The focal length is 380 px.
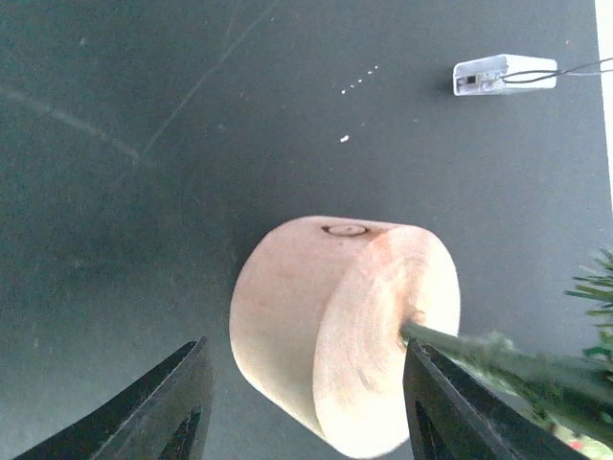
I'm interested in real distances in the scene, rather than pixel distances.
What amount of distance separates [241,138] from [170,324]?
0.232 feet

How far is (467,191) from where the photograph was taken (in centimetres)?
25.0

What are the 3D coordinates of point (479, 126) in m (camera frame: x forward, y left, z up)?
(0.253, -0.117, 0.072)

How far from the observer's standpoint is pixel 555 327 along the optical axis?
0.395 meters

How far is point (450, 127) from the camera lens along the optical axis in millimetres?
229

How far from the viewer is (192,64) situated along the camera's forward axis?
125 millimetres

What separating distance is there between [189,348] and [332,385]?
0.047 meters

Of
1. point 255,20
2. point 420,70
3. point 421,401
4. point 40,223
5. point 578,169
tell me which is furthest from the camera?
point 578,169

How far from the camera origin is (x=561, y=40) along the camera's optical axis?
33.8cm

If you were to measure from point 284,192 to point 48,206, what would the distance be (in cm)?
8.1

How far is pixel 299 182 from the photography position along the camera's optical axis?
0.518 feet

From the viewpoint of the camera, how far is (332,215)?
172 mm

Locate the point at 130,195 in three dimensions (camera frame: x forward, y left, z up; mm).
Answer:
(116, 55, 12)

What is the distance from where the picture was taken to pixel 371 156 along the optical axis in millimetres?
185

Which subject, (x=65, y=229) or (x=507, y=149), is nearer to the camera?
(x=65, y=229)

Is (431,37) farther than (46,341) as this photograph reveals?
Yes

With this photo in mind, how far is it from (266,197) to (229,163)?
0.067 feet

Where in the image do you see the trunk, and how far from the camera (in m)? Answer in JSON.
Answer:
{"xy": [498, 360], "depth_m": 0.106}
